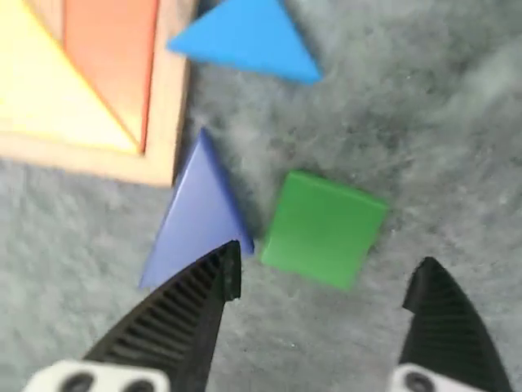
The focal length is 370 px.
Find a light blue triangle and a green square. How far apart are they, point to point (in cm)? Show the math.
Light blue triangle: at (245, 37), depth ~ 11.1 cm
Green square: at (322, 229), depth ~ 13.0 cm
Difference in the image plane ~ 6.5 cm
Depth difference = 13.0 - 11.1 = 1.9 cm
Distance = sqrt(difference in the image plane**2 + depth difference**2) = sqrt(6.5**2 + 1.9**2) = 6.8 cm
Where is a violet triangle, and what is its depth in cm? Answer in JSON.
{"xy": [196, 216], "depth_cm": 13.0}
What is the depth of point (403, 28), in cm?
11.7
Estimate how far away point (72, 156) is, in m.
0.123
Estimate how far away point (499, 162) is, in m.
0.131
